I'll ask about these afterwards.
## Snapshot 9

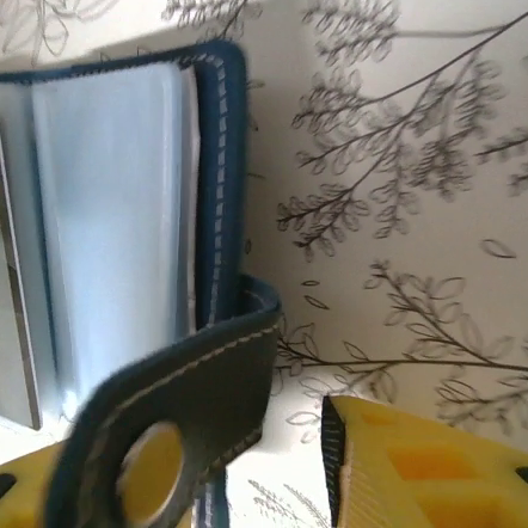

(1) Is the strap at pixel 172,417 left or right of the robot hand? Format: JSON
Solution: {"value": "left"}
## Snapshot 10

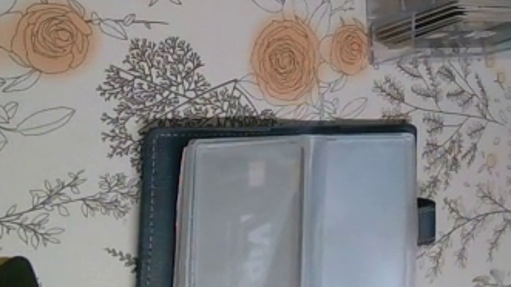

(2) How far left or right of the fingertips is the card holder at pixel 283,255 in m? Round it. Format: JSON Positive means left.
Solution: {"left_m": 0.02}
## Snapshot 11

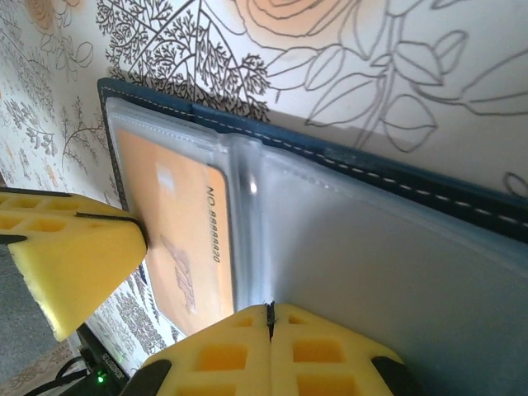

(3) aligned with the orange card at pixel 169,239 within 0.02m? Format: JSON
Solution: {"value": false}
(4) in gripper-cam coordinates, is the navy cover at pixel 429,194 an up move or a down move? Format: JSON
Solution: {"value": "up"}
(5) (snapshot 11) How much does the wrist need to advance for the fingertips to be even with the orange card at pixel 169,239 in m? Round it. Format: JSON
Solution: {"value_m": 0.03}
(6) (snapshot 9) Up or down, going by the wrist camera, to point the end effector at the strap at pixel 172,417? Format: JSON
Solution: {"value": "up"}
